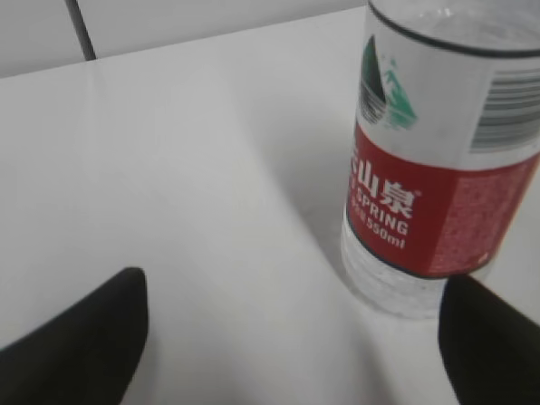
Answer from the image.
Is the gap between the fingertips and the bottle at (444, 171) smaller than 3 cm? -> No.
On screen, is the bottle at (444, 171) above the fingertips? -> Yes.
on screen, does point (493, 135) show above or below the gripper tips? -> Above.
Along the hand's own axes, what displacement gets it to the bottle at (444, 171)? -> Right 4.1 cm, up 2.8 cm, forward 1.6 cm.
